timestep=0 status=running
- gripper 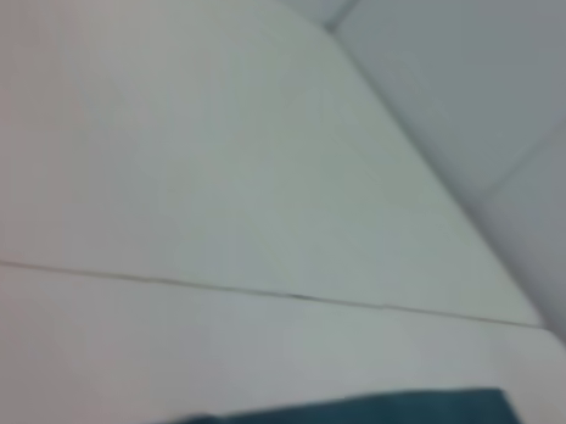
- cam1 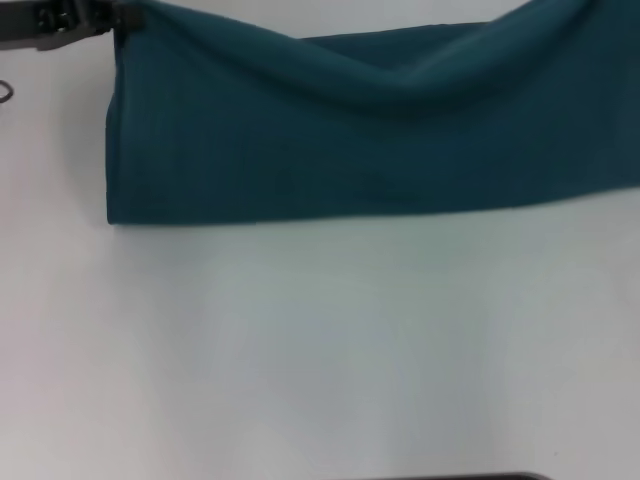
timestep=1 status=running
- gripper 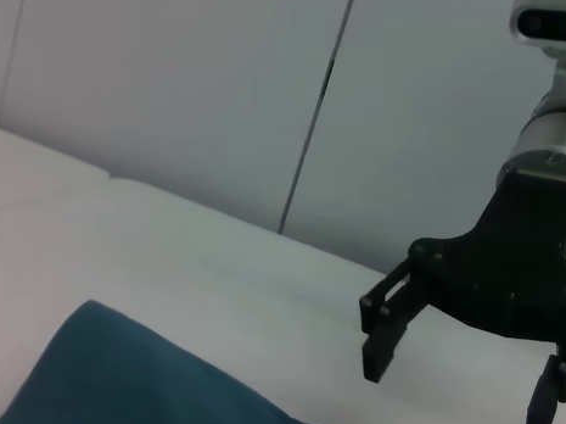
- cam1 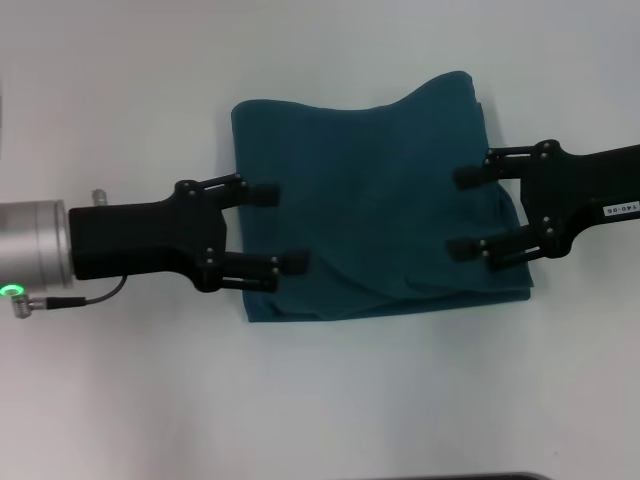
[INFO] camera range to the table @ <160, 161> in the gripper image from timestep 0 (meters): 0.543
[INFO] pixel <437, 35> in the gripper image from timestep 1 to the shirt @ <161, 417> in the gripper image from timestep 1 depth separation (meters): 0.369
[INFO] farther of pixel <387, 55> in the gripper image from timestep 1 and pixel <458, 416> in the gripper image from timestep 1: pixel <387, 55> in the gripper image from timestep 1
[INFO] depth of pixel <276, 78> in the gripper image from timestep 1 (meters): 0.847
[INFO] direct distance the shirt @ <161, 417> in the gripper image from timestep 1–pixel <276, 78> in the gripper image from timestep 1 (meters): 0.506
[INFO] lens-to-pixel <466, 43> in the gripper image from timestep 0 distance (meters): 1.075
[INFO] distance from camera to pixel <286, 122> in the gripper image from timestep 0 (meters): 0.768
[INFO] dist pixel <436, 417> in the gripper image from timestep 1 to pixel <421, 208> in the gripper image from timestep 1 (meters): 0.326
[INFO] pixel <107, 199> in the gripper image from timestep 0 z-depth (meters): 0.469
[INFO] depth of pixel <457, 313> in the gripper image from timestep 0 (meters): 0.710
